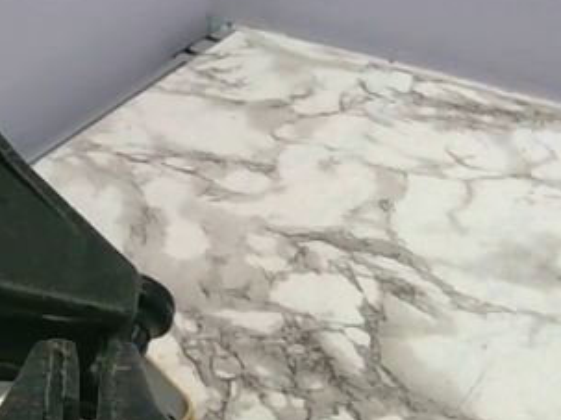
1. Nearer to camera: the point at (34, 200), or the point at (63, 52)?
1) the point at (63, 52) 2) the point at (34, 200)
2
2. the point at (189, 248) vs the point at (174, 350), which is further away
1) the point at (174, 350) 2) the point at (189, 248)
2
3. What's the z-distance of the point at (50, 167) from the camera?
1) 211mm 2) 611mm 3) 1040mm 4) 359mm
2
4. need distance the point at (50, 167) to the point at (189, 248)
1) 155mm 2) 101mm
1
